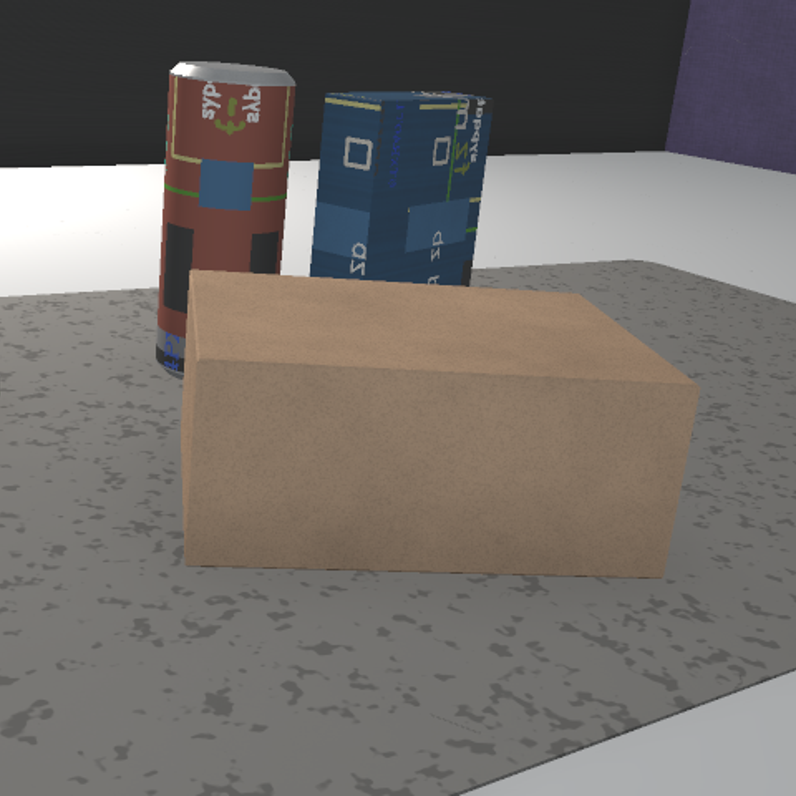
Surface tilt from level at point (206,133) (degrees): 90
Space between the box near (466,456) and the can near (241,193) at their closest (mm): 58
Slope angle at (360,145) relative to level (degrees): 90
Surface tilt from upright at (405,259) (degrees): 0
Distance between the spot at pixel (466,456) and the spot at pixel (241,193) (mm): 190
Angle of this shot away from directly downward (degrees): 72
